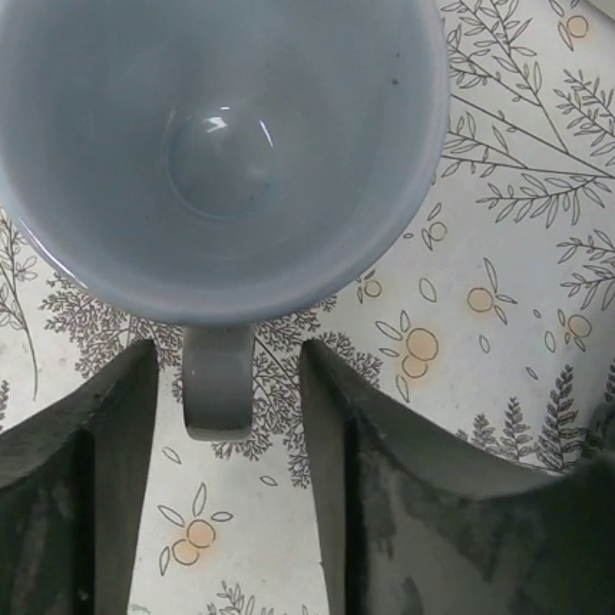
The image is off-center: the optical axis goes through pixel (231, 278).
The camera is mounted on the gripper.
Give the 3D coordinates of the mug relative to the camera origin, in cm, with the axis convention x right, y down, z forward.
-0.5, -5.3, 15.4

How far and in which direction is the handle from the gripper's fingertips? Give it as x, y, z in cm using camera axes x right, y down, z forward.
-0.2, -0.4, -2.0

